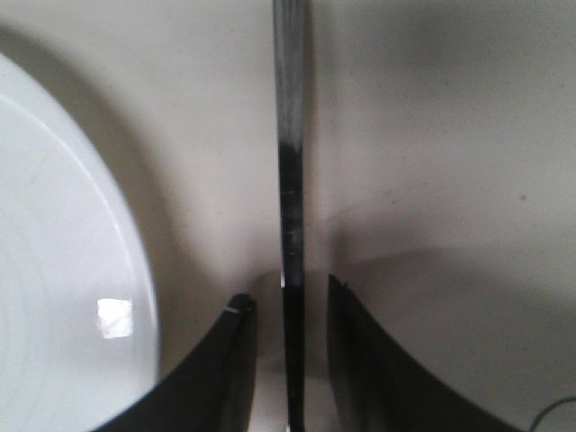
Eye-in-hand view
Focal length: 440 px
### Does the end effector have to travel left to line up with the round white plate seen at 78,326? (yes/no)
Yes.

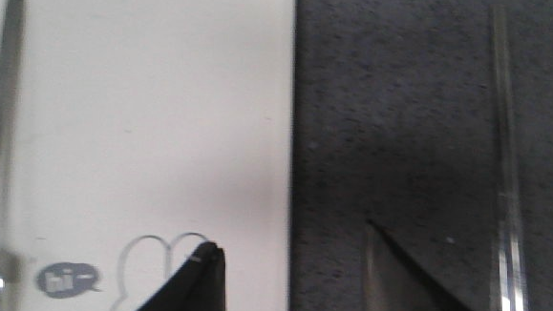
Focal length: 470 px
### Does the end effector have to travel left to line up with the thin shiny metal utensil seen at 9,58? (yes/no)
Yes.

